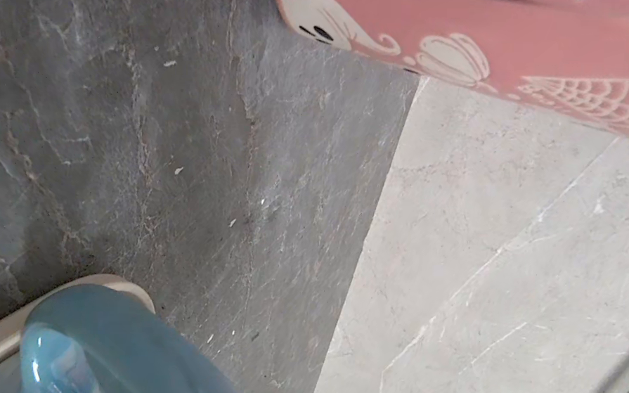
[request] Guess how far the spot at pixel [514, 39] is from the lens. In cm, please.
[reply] 14.0 cm.
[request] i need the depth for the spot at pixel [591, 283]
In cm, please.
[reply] 42.3 cm.
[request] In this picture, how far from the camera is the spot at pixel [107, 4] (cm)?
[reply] 12.0 cm.
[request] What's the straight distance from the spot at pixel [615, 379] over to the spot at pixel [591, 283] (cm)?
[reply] 8.2 cm.
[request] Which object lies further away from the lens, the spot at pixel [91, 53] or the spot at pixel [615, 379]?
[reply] The spot at pixel [615, 379].
